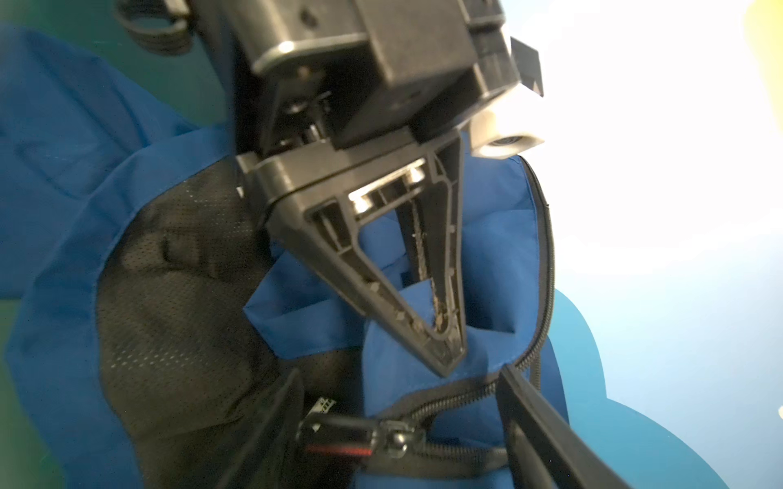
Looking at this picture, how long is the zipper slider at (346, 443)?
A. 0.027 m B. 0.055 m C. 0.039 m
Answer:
C
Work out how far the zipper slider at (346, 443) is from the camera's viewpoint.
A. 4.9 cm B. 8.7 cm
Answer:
B
